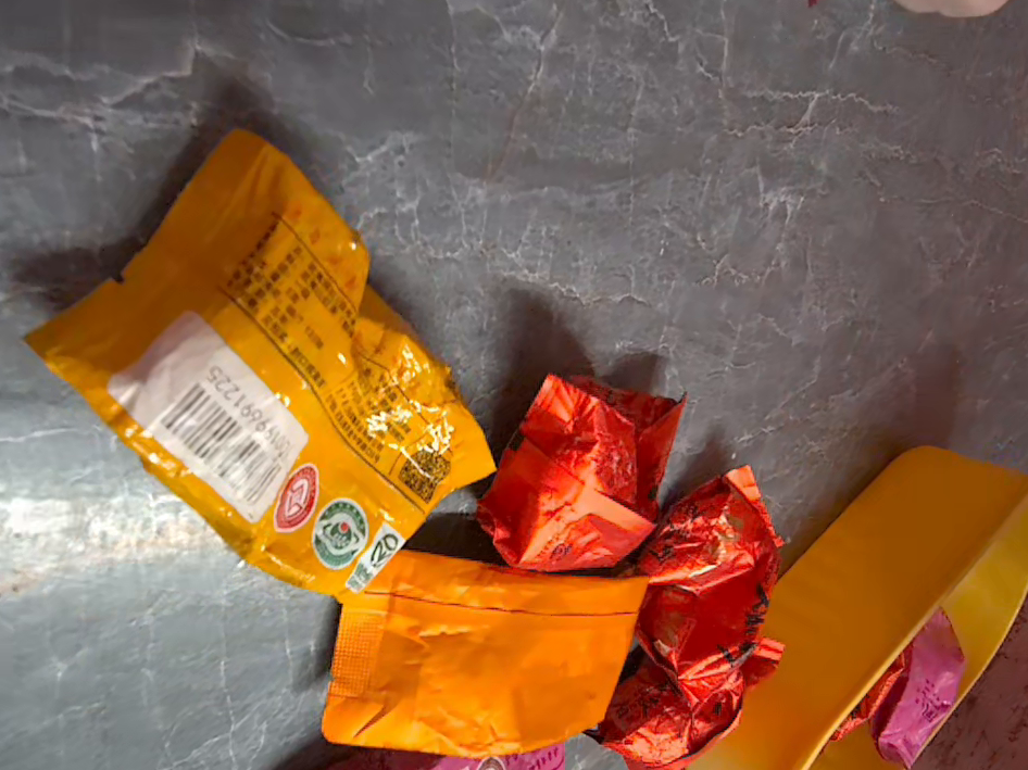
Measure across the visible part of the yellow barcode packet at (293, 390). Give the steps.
True size ≈ 8.6 cm
Edge pixels: (149, 242), (421, 521)
Apparent size = √((421 − 149)² + (521 − 242)²) = 390 px
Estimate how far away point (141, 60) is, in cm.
13.2
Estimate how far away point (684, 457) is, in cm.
28.8
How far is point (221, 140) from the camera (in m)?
0.144
